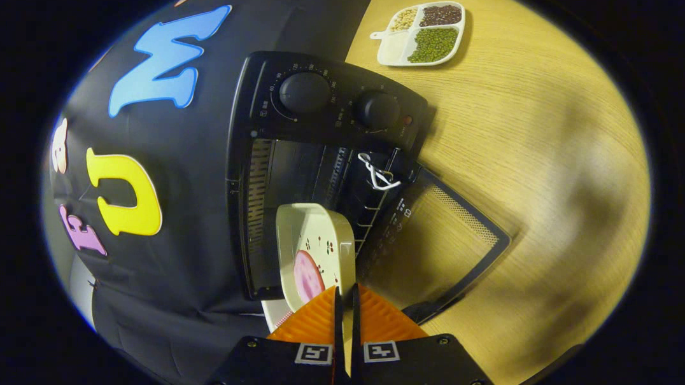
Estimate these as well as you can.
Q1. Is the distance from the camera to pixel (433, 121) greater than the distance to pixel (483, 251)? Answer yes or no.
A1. yes

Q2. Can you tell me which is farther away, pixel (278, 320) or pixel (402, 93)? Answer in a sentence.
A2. I'd go with pixel (278, 320).

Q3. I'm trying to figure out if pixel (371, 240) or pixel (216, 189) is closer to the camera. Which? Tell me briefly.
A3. Pixel (371, 240), it seems.

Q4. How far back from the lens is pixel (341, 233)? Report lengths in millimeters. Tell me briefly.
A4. 135 millimeters, roughly.

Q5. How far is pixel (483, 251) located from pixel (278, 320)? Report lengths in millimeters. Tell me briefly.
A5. approx 382 millimeters

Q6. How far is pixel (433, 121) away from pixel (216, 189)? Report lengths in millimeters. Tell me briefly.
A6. Looks like 536 millimeters.

